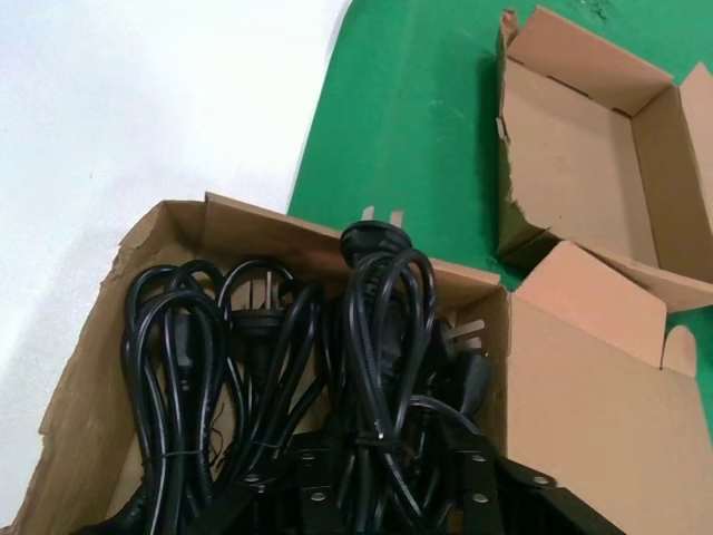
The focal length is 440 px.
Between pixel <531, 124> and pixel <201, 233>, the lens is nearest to pixel <201, 233>.
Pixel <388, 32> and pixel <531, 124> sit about 161 mm from each other.
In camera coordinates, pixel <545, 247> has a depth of 309 mm.
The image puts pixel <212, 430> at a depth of 225 mm.
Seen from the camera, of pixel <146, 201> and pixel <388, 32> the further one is pixel <388, 32>.
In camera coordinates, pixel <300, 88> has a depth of 343 mm.
